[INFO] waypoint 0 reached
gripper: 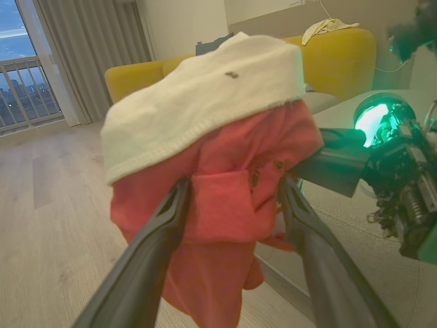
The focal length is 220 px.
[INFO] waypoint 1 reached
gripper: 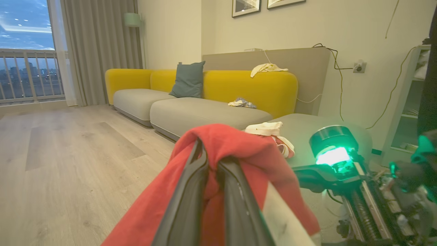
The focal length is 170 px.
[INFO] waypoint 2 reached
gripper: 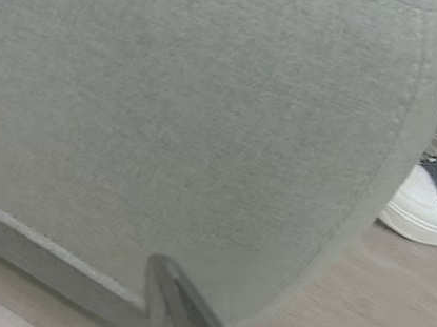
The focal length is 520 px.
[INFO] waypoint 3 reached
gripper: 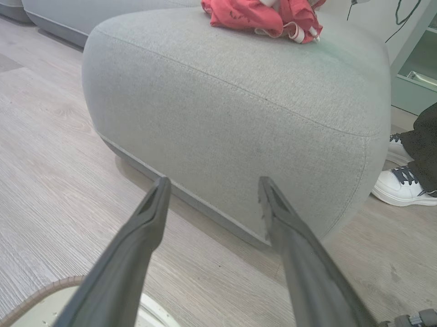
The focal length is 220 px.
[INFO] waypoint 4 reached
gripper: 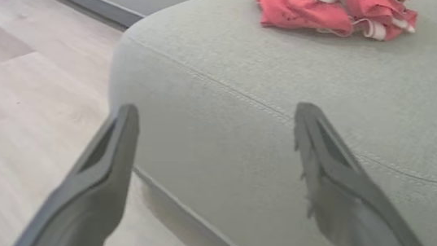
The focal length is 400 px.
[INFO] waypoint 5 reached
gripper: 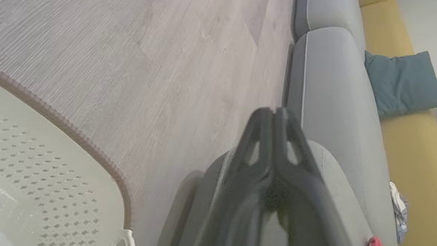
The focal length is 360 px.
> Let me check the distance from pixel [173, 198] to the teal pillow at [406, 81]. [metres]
1.60m
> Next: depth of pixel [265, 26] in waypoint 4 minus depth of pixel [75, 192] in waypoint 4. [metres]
0.44m
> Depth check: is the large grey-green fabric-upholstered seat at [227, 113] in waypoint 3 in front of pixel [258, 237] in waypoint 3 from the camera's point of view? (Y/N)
Y
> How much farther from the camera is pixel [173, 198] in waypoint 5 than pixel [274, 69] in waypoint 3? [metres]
0.53m
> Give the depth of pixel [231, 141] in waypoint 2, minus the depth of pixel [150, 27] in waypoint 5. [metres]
-0.58m
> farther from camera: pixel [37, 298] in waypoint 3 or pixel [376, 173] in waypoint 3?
Pixel [376, 173] in waypoint 3
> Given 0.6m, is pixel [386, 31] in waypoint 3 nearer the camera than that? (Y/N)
N
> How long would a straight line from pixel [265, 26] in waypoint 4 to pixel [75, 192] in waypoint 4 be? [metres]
0.47m
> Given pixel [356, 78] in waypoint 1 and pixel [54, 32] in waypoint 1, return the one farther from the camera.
Pixel [54, 32] in waypoint 1
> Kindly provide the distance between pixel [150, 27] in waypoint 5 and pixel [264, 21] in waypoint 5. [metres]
0.86m
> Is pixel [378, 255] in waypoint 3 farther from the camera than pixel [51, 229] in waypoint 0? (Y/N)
N
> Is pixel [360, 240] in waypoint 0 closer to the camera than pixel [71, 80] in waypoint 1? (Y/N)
Y
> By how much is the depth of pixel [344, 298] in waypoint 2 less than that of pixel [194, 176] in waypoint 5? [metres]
0.27m
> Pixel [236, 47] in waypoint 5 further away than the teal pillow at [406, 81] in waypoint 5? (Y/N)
N
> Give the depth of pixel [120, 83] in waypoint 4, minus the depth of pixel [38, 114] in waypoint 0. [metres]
-2.53m
